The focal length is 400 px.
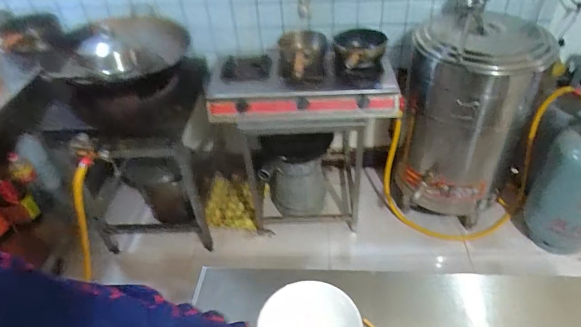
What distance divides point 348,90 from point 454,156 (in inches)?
24.62

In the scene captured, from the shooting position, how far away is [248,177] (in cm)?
200.1

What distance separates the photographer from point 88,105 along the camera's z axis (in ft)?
4.951

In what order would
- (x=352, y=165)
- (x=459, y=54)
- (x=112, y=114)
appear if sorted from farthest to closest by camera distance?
(x=352, y=165), (x=112, y=114), (x=459, y=54)

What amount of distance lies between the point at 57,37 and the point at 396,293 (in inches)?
56.86

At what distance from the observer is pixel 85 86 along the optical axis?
1.431 m

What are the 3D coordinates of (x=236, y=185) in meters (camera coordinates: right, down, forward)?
(-0.268, 0.112, 2.046)

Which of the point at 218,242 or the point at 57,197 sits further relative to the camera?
the point at 218,242

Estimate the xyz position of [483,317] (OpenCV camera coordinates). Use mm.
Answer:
(317, 252, 626)

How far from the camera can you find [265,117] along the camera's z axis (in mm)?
1485

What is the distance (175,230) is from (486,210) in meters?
1.387

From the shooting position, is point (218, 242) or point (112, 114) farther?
point (218, 242)

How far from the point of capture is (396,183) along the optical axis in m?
1.936

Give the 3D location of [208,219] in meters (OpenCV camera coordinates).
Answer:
(-0.385, 0.267, 1.901)

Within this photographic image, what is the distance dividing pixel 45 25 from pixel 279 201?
1.216 m

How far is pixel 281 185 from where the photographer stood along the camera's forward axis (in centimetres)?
195.2

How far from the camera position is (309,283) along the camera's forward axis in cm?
63.1

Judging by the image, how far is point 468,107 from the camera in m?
1.359

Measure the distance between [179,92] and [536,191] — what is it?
147.7 centimetres

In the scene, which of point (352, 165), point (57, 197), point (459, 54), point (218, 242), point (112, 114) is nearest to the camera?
point (459, 54)

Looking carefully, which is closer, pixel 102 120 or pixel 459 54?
pixel 459 54

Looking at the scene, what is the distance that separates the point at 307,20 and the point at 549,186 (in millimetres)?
1191

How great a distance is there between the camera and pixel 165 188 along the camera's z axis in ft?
5.838
